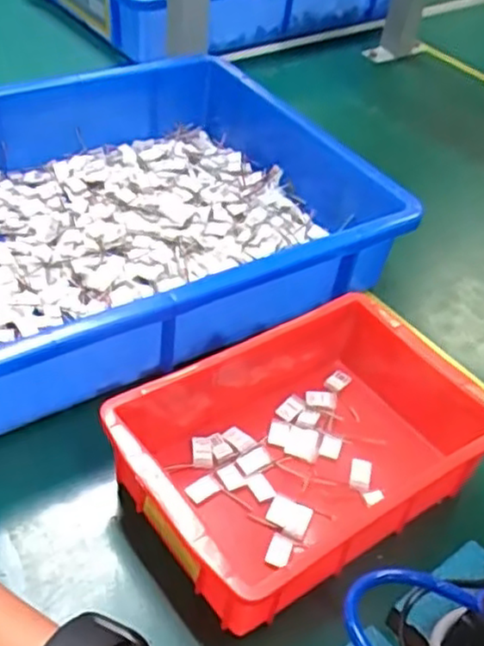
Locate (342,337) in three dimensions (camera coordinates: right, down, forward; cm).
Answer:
(6.7, 1.0, 46.1)

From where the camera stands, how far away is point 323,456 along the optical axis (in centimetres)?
42.1

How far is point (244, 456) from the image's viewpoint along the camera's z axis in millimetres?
410

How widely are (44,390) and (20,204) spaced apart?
0.231 m

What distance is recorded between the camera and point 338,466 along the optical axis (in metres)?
0.418

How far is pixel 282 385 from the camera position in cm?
45.7

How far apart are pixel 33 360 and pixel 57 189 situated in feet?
0.843

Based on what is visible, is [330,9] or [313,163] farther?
[330,9]

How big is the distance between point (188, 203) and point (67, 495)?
0.894 ft

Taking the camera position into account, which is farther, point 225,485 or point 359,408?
point 359,408

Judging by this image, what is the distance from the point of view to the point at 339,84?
2.752 ft

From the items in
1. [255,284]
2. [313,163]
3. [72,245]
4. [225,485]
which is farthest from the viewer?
[313,163]

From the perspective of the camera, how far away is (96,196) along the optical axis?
578 millimetres

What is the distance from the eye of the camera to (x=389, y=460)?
0.415 m

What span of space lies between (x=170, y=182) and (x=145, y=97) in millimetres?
94

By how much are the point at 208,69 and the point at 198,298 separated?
326 millimetres

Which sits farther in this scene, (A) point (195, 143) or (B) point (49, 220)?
(A) point (195, 143)

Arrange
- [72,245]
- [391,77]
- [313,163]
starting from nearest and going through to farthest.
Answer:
1. [72,245]
2. [313,163]
3. [391,77]

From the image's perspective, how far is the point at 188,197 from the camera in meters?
0.580

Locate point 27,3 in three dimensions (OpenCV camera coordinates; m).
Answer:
(-0.275, -0.407, 0.908)

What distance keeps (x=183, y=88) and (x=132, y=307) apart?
33.1cm

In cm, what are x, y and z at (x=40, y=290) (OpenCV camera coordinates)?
(-14.3, -2.3, 48.6)

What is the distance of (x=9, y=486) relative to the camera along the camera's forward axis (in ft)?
1.305
